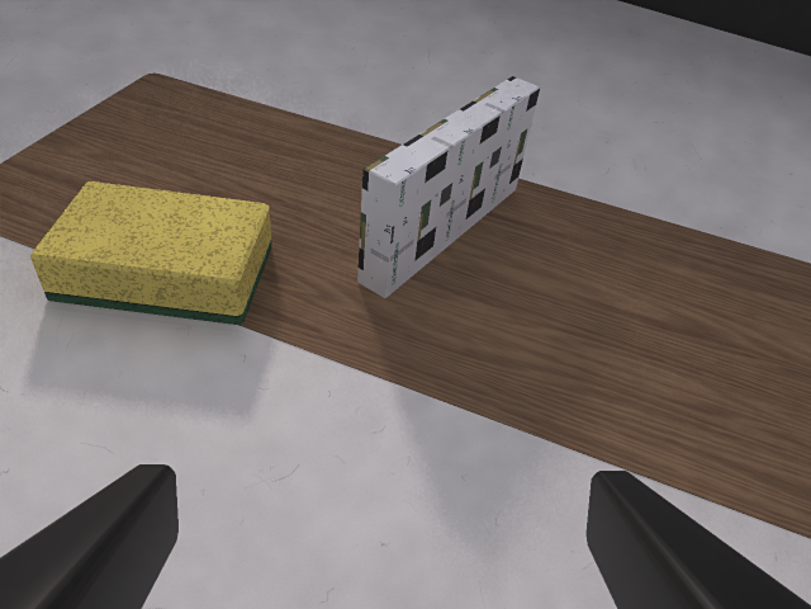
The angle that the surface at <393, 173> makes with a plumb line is 90 degrees.
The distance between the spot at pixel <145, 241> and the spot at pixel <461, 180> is 181 mm.
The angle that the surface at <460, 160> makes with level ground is 90 degrees.
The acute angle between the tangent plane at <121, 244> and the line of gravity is 90 degrees.
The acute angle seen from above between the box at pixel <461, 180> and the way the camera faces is 32 degrees.
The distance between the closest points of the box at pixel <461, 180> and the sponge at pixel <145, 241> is 56 mm.
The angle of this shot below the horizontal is 44 degrees.
